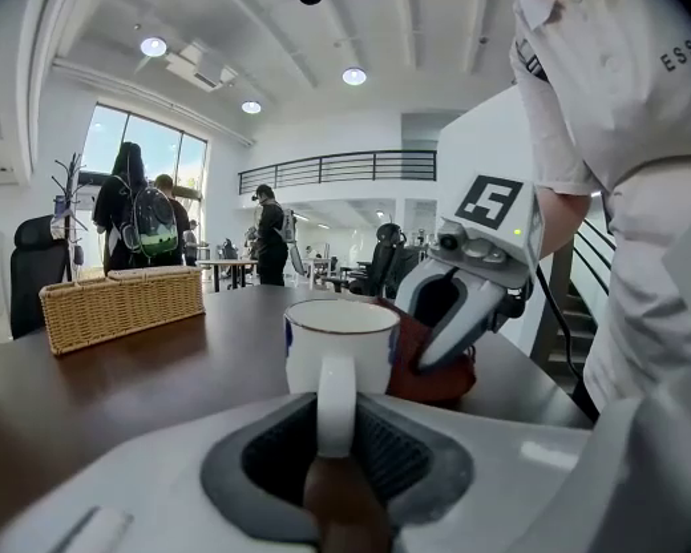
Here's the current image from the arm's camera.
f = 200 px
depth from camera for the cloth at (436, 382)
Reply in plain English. The image puts the cloth at (436, 382) at a depth of 0.5ft.
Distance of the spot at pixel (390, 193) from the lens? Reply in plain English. The depth of the spot at pixel (390, 193) is 14.2ft.
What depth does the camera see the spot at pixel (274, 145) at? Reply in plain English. Seen from the camera, the spot at pixel (274, 145) lies at a depth of 16.6ft.
